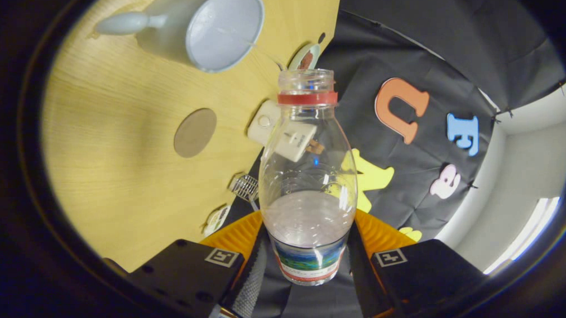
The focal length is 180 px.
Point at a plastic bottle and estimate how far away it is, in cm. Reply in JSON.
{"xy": [308, 172], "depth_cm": 9.2}
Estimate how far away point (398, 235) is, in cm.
8.7
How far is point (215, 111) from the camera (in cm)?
34.1
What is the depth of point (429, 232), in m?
0.91
